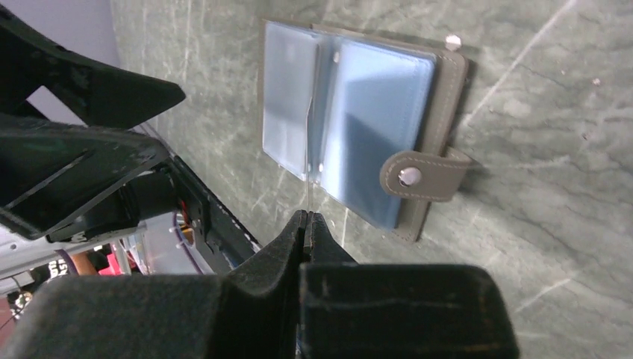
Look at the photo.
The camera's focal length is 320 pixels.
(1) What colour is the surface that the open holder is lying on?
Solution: Grey with lighter veins
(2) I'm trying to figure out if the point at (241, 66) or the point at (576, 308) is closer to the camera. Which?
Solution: the point at (576, 308)
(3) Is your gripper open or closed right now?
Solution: My gripper looks open.
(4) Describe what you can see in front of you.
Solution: A small wallet-like holder lies open on a grey, marbled surface, with clear plastic sleeves inside and a strap with a snap on one side. Black gripper parts show at the left and bottom of the view. Beyond the edge of the surface, at the lower left, there are some blurry background items.
